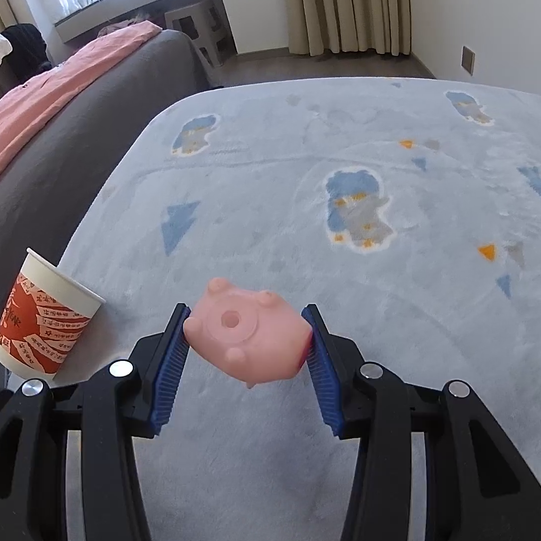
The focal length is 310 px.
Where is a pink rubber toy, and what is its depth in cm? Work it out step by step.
Pixel: (246, 340)
Edges: (225, 374), (274, 293)
Span in the image = √((274 − 225)² + (374 − 293)²) = 95 px
Actual span ≈ 3.3 cm
Depth = focal length × actual span / span in the image = 310 × 3.3 / 95 = 10.8 cm
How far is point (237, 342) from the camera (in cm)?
9.8
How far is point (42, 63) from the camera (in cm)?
138.5
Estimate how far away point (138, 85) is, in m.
0.685
